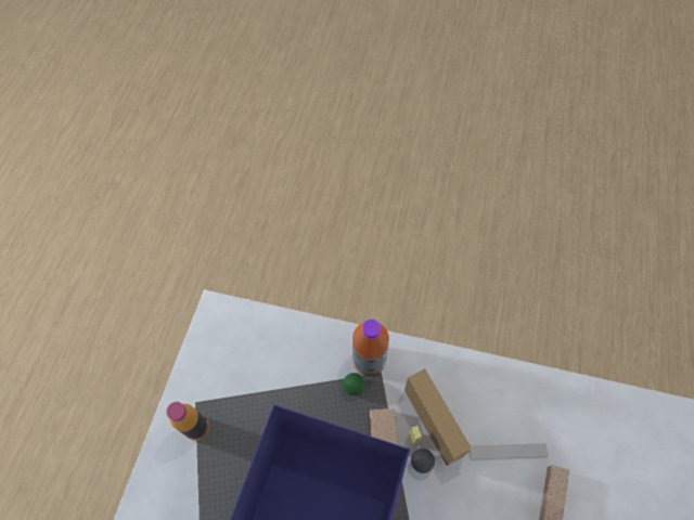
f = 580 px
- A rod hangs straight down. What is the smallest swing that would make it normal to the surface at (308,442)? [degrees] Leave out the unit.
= 1
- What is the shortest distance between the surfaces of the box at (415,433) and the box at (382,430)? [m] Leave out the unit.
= 0.024
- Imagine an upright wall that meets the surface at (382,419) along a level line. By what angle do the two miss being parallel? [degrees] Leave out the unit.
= 90
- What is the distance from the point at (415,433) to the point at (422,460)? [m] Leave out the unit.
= 0.047
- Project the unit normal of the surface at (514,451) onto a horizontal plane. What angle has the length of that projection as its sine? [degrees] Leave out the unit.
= 1
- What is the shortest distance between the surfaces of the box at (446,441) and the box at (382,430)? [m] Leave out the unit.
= 0.037
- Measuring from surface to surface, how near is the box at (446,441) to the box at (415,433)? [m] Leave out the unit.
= 0.021
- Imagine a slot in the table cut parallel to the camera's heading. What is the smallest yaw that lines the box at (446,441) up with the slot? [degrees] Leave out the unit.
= 25
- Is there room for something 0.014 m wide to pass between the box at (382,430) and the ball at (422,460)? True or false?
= True.
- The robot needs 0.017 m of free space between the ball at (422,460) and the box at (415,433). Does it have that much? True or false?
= False.
